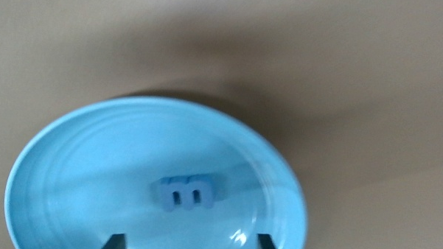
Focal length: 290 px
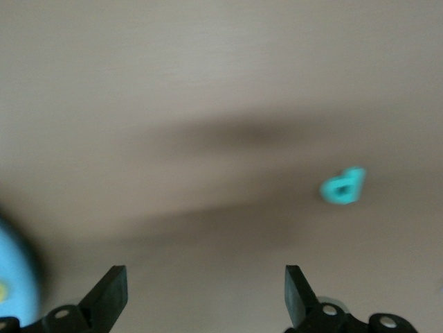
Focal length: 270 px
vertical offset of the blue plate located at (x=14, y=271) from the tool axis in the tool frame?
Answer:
Down 3.6 centimetres
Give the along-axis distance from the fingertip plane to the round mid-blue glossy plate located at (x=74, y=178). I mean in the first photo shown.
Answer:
Approx. 2.9 centimetres
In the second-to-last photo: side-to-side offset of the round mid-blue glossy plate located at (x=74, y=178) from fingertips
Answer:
Left 8.0 centimetres
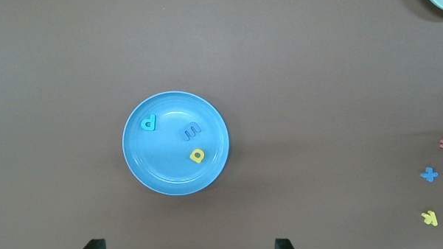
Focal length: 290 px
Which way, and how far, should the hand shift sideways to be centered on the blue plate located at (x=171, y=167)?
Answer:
Left 6.4 centimetres
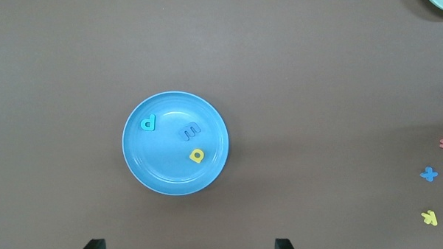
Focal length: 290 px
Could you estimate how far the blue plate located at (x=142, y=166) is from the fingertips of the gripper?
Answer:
Approx. 40.4 centimetres
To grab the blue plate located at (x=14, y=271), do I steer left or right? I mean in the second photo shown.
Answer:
Left
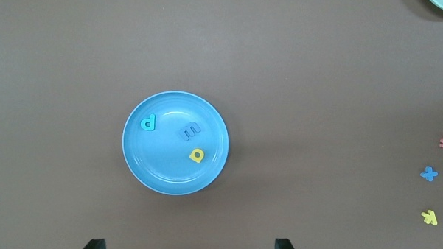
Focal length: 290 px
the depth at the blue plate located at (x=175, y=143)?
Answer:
Approx. 55.1 centimetres
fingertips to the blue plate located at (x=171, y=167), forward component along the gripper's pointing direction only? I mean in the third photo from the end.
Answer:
Approx. 39.1 centimetres
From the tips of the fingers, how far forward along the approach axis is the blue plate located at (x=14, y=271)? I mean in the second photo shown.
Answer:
Approx. 7.3 centimetres
